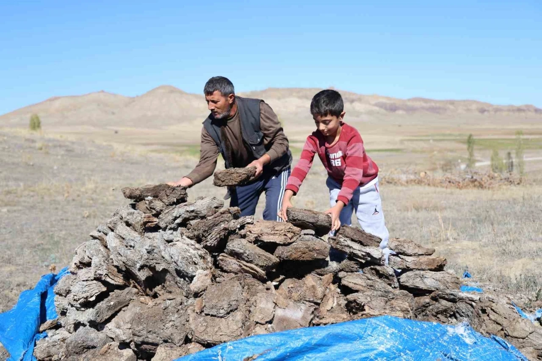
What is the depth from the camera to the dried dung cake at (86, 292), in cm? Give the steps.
Edges: (71, 305), (100, 281)
Physical span across the line of sight ~ 32.2 cm
Span in pixels = sqrt((100 - 71)**2 + (305 - 281)**2) = 38 px
Focal length ~ 470 px
Depth = focal length * physical span / span in pixels = 470 * 32.2 / 38 = 398.3 cm
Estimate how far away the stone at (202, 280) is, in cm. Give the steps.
Edges: (208, 269), (195, 293)
Physical span across the line of sight ~ 22.2 cm
Span in pixels = sqrt((208 - 195)**2 + (293 - 269)**2) = 27 px
Depth = focal length * physical span / span in pixels = 470 * 22.2 / 27 = 386.4 cm
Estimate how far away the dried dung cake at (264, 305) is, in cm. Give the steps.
Edges: (263, 292), (263, 324)
Physical span across the line of sight ~ 25.2 cm
Span in pixels = 324 - 292 = 32 px
Depth = focal length * physical span / span in pixels = 470 * 25.2 / 32 = 370.1 cm
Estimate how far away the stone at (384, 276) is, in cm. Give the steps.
Edges: (363, 268), (399, 287)
Physical span across the line of sight ~ 34.3 cm
Span in pixels = sqrt((399 - 363)**2 + (287 - 268)**2) = 41 px
Depth = focal length * physical span / span in pixels = 470 * 34.3 / 41 = 393.2 cm
